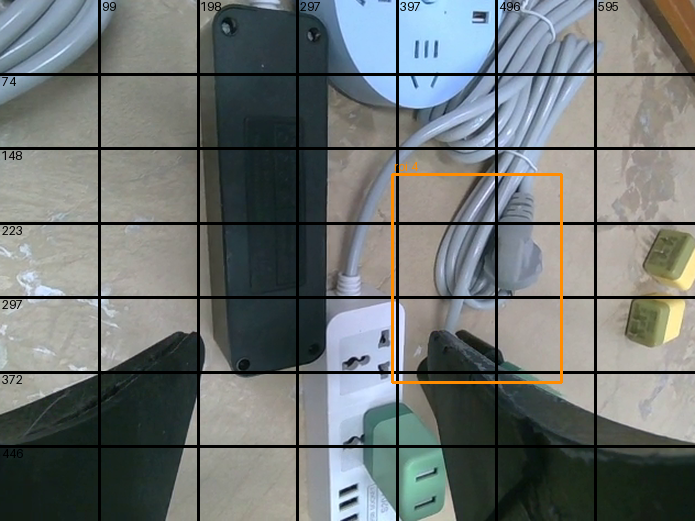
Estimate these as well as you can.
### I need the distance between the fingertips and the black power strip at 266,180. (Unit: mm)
Approximately 83 millimetres.

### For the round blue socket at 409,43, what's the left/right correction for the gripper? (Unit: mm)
Right 41 millimetres.

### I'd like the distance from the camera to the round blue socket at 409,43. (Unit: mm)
Approximately 217 millimetres.

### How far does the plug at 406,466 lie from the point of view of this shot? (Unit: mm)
Approximately 224 millimetres.

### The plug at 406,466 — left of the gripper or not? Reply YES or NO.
NO.

